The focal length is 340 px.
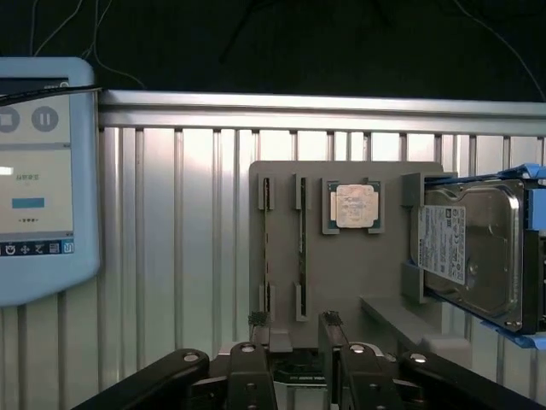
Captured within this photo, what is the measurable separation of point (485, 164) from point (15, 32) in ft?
4.872

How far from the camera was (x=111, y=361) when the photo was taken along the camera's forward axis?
34.7 centimetres

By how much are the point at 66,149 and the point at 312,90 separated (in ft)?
3.227

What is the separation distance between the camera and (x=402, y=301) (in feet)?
1.177

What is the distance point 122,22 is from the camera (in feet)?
3.801

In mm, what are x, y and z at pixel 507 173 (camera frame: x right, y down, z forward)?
(159, -24, 225)

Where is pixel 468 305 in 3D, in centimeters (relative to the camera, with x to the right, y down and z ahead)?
(15.1, 7.4, 25.6)

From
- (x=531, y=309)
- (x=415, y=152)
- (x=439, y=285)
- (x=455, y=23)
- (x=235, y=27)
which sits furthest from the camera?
(x=455, y=23)

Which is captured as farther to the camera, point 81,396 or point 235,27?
point 235,27

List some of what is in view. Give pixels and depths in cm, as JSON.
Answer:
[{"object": "square silver processor", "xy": [357, 205], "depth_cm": 34.0}, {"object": "teach pendant", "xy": [38, 179], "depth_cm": 30.9}, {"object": "large hard drive", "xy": [468, 248], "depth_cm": 25.6}]

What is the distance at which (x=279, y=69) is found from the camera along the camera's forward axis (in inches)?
45.60

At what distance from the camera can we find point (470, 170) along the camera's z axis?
1.217ft

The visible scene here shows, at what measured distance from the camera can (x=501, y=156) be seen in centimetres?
37.2

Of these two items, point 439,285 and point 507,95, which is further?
point 507,95

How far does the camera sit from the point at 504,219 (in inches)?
8.71

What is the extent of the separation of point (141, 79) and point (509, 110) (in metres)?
1.110

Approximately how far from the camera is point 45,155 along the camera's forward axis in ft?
1.015

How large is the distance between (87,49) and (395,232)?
1.258 meters
